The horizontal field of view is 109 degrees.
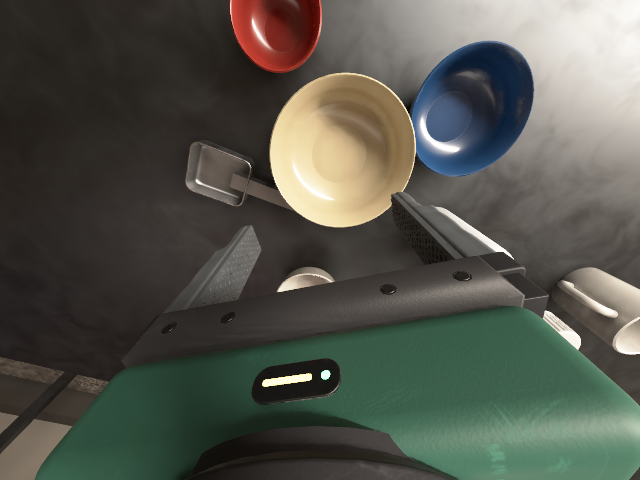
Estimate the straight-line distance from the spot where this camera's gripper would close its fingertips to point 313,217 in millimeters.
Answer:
88

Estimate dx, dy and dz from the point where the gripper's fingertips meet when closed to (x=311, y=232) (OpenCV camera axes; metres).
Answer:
(-0.014, 0.002, 0.151)

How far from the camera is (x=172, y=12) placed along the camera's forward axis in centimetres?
22.9

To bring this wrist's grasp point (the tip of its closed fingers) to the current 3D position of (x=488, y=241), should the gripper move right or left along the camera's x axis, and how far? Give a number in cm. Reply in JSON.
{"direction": "right", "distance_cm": 15.9}

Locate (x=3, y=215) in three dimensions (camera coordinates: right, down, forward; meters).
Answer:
(-0.451, -0.035, 0.328)

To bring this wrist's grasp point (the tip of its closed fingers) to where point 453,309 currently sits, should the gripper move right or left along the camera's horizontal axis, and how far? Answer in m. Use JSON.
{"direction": "right", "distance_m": 0.031}

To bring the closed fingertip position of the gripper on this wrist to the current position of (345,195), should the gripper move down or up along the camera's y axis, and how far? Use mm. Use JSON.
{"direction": "up", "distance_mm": 44}

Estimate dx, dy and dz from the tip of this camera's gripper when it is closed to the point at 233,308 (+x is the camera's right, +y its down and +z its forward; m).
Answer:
(-0.031, 0.036, -0.109)

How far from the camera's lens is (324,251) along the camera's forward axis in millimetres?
350

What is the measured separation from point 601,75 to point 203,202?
0.486m

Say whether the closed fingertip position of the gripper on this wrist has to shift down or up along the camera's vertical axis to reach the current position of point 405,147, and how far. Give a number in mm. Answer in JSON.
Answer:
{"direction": "up", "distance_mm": 84}

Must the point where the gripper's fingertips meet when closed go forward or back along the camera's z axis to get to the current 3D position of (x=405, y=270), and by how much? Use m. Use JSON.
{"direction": "back", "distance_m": 0.112}

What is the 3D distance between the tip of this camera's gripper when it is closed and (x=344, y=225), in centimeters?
9.0

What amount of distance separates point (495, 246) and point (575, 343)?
0.289 feet

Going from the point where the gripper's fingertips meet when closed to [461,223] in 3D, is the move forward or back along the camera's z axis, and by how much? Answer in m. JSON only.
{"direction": "forward", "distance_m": 0.075}

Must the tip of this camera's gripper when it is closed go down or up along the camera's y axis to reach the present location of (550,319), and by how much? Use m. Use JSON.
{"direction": "down", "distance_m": 0.067}

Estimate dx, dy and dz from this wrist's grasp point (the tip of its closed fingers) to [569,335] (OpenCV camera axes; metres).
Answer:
(0.157, 0.074, -0.039)

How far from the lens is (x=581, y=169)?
0.961 ft

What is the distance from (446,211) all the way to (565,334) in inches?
7.06

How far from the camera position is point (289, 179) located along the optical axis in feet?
0.897
